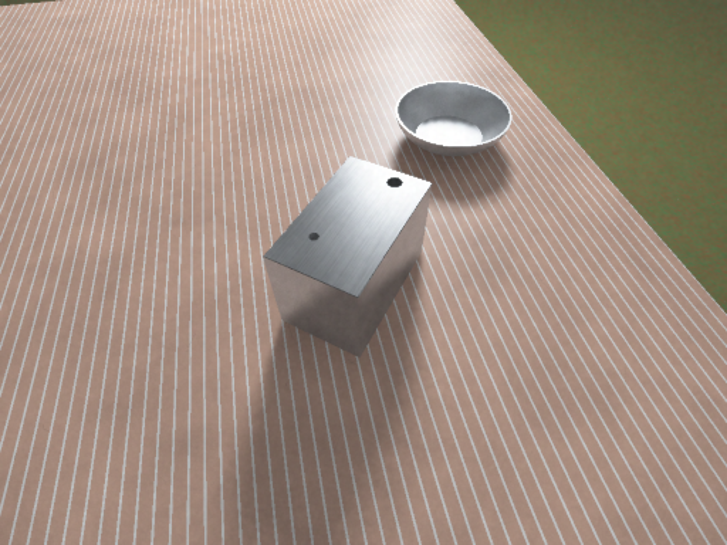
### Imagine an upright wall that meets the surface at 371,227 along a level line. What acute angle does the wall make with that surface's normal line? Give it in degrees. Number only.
0

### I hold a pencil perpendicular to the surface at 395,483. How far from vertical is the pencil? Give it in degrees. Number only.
0

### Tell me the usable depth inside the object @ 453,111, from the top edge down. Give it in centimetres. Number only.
2.5

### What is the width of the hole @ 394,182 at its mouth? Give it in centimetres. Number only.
1.1

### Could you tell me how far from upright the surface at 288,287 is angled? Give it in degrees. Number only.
0

